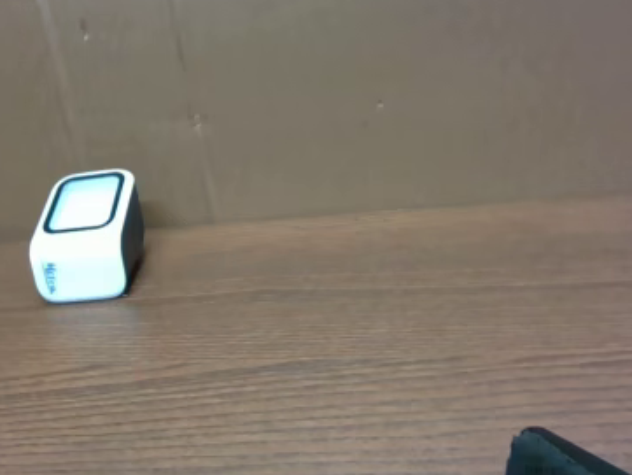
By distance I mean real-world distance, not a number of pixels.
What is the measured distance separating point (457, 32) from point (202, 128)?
263mm

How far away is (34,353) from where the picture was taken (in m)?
0.439

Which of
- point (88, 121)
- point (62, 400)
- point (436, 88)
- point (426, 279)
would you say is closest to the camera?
point (62, 400)

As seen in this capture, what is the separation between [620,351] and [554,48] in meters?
0.284

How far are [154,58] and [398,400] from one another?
407 millimetres

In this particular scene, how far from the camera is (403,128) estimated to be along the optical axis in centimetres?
57.7

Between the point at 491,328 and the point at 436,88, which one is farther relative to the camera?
the point at 436,88

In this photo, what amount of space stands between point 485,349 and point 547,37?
299 millimetres

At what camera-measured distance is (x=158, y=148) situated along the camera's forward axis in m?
0.604

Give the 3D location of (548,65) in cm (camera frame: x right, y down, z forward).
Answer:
(20.6, -15.4, 54.3)

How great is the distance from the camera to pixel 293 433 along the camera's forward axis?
0.342 metres

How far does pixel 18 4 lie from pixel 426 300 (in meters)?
0.491

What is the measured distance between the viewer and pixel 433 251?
525mm

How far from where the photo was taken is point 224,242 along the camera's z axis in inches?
23.26

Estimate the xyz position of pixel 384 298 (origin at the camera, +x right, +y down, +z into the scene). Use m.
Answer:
(0.053, 0.049, 0.465)

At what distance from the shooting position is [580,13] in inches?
20.55

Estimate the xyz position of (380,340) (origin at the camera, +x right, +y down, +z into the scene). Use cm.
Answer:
(4.5, 7.4, 41.6)

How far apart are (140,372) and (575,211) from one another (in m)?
0.419

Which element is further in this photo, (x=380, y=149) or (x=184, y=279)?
(x=380, y=149)

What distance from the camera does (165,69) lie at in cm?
56.6

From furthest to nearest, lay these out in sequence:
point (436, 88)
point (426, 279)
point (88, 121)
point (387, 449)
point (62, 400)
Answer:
point (88, 121), point (436, 88), point (426, 279), point (62, 400), point (387, 449)

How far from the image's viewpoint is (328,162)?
599mm

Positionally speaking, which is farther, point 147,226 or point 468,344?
point 147,226
